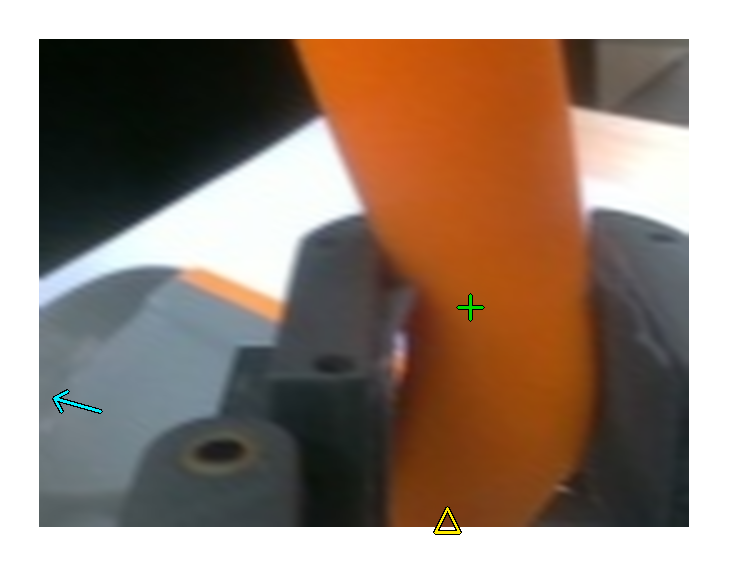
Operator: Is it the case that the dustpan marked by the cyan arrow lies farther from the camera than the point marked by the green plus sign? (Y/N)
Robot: Y
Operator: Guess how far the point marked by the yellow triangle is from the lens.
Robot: 98 millimeters
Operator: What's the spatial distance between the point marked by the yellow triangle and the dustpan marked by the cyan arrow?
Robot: 371 millimeters
